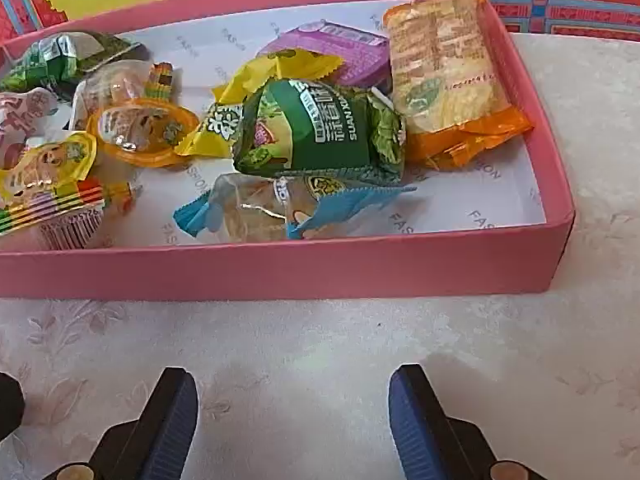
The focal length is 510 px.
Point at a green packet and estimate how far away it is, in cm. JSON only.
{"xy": [301, 125], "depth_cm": 14.2}
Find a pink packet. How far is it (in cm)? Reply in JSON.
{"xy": [365, 51], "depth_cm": 19.7}
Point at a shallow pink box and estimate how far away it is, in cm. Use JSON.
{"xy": [488, 258], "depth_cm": 12.6}
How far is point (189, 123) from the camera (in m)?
0.20
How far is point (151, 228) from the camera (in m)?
0.18
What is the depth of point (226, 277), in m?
0.14
